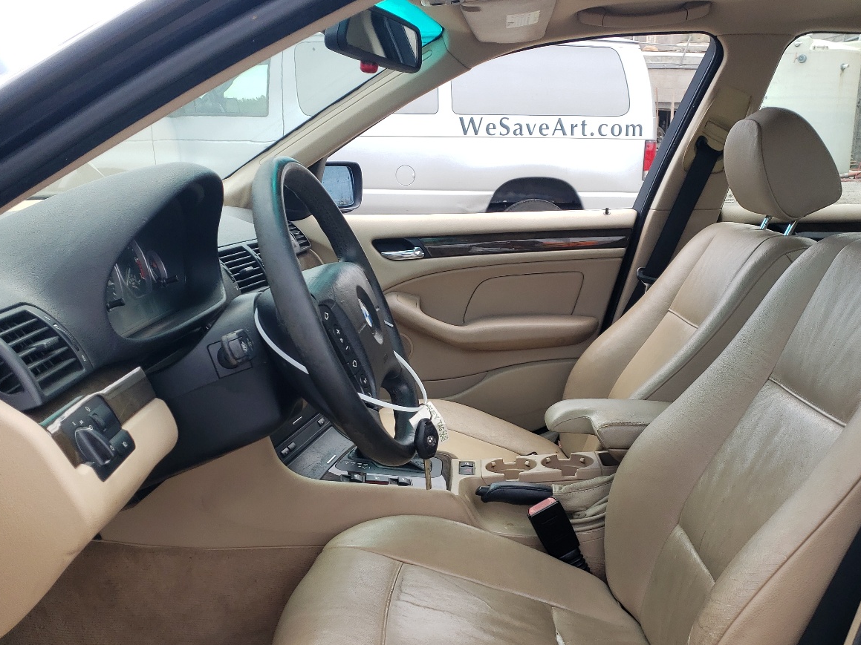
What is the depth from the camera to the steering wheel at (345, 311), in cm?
105.7
